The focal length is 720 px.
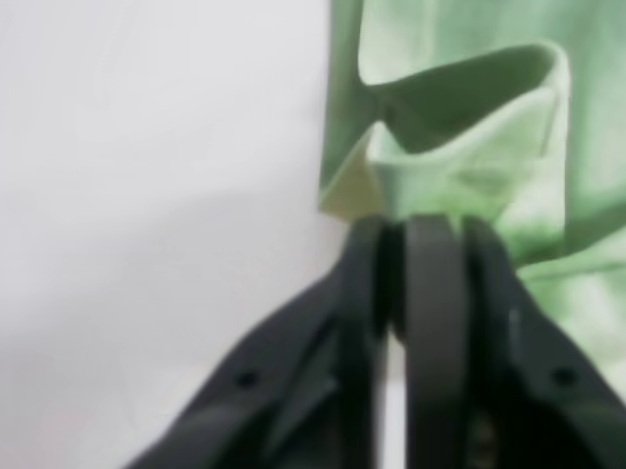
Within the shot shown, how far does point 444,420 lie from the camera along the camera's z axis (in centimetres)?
8.9

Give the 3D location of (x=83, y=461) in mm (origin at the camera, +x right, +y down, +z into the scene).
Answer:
(-75, 76, 246)

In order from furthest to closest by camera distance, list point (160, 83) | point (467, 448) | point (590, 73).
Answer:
point (160, 83)
point (590, 73)
point (467, 448)

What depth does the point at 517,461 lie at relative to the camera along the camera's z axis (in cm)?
8.4

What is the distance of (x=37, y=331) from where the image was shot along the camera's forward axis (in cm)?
26.0

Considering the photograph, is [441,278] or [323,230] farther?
[323,230]

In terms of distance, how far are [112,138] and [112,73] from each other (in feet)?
0.069

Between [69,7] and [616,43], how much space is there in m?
0.180

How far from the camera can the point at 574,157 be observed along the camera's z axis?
17.4cm

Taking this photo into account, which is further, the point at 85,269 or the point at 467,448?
the point at 85,269

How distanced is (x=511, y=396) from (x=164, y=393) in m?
0.166

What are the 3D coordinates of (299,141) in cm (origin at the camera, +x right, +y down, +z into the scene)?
(-0.3, -2.6, 21.4)

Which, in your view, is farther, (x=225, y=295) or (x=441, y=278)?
(x=225, y=295)

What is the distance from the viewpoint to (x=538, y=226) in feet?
0.545

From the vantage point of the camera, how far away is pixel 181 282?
0.231 metres

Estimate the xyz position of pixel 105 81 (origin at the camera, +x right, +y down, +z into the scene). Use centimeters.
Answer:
(-6.5, -4.9, 25.2)

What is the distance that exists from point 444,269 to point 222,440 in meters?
0.040

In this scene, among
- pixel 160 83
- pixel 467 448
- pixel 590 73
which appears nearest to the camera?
pixel 467 448

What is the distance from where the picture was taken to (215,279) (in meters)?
0.225

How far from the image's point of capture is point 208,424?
0.078m

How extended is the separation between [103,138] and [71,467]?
10.9 centimetres

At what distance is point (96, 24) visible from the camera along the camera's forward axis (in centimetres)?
25.6

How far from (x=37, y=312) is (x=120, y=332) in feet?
0.121
